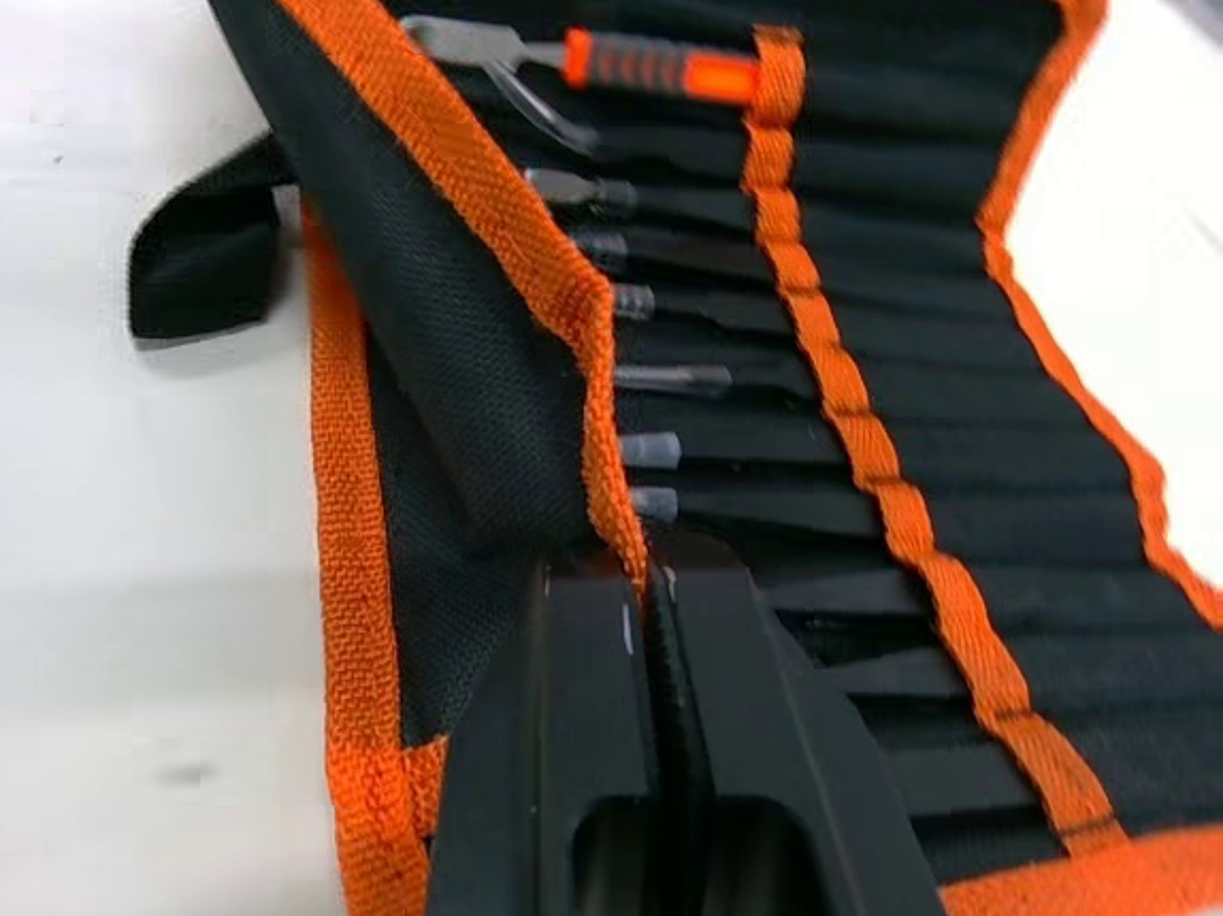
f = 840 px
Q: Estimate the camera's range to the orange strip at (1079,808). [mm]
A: 120 millimetres
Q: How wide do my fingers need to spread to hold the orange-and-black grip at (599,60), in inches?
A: 0.4 inches
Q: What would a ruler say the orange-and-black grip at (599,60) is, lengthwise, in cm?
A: 4.1 centimetres
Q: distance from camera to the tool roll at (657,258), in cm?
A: 16.6 centimetres
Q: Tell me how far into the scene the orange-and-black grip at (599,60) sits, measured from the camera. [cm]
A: 17.4 centimetres
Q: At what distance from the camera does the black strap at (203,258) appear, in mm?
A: 136 millimetres
